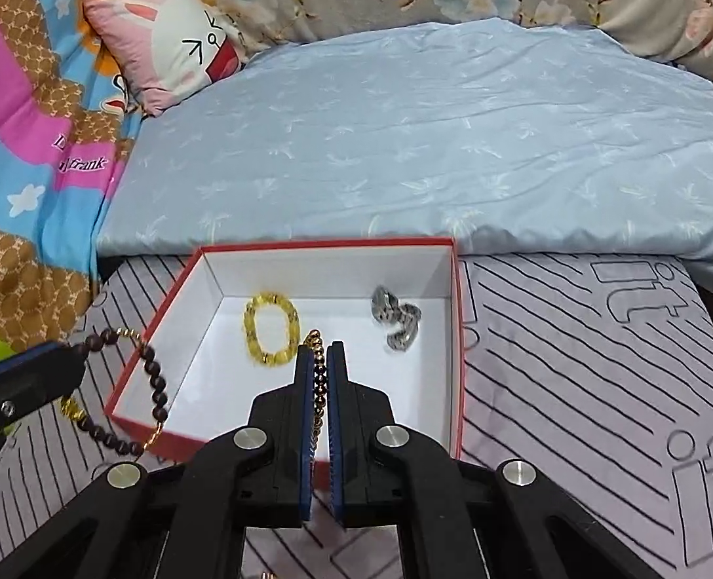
If I'm looking through this camera, how far away is the striped bedspread near (614,394)? (in mm) Roughly is fine.
Roughly 255 mm.
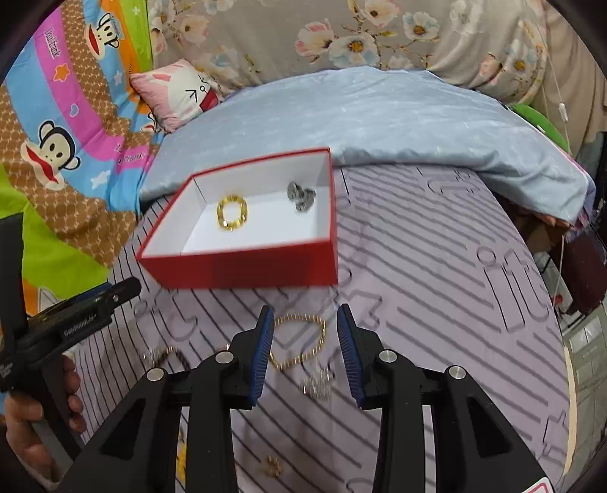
If I'm looking through this camera, how far away is the silver charm near (317,383)? (in mm) Roughly is fine.
Roughly 177 mm.
